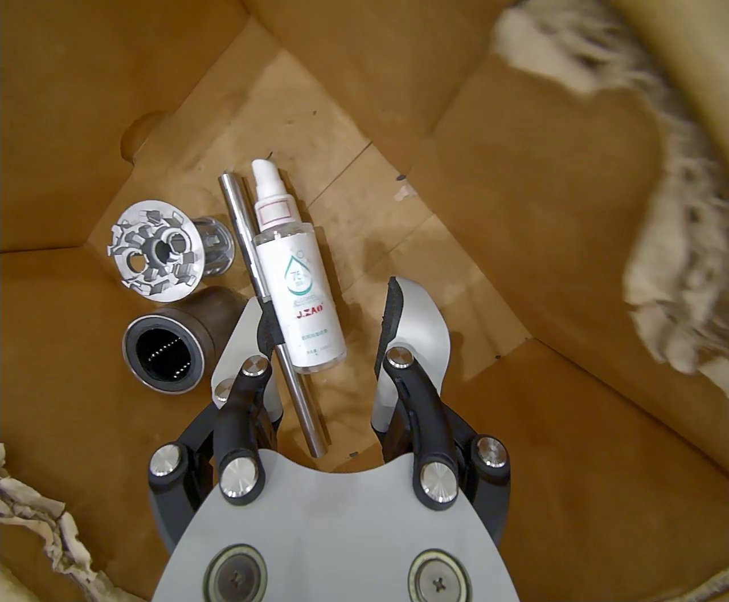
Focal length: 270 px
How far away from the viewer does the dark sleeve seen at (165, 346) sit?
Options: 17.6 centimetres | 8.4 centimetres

17.6 centimetres

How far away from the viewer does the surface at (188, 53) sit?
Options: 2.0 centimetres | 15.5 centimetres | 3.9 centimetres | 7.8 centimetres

15.5 centimetres

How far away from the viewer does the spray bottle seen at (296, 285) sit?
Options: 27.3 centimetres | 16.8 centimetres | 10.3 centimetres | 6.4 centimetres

16.8 centimetres

